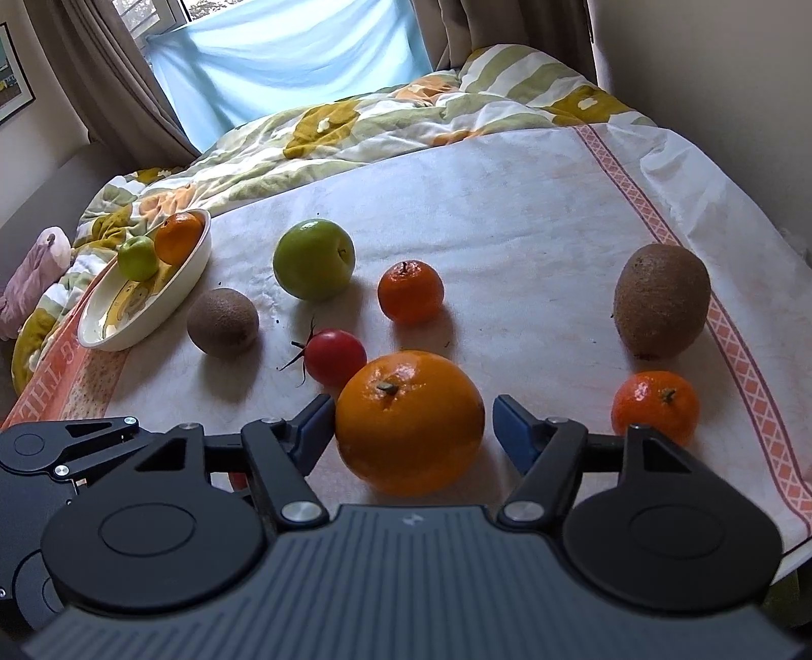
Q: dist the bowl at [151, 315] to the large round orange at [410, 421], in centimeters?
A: Around 27.4 cm.
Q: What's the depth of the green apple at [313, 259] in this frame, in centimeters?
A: It's roughly 22.8 cm from the lens.
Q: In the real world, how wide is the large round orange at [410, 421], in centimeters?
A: Best guess: 5.1 cm.
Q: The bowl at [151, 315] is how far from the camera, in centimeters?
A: The depth is 27.1 cm.
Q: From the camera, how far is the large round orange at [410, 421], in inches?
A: Close to 4.5 in.
